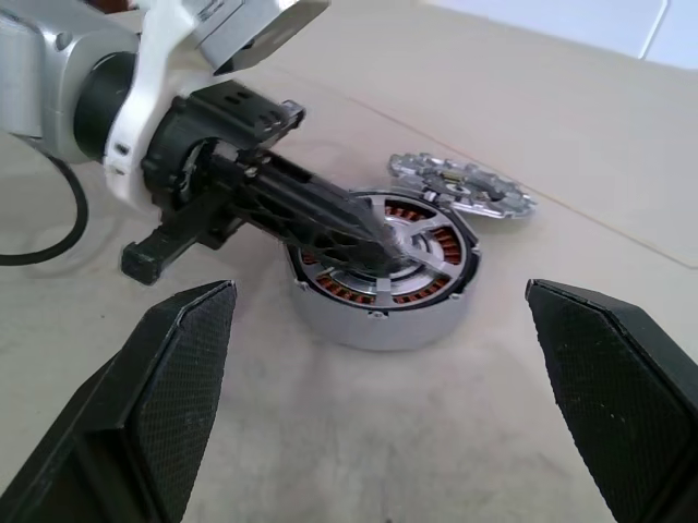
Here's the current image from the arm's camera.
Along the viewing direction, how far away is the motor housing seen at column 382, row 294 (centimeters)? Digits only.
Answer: 18.2
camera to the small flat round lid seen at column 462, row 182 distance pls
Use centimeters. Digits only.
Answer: 26.0
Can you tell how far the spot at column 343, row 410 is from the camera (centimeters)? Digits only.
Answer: 16.8
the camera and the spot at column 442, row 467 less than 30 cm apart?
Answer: Yep
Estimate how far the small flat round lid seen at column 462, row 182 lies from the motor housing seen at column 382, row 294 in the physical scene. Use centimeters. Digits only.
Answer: 11.4
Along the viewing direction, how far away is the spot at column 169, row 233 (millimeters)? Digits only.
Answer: 150
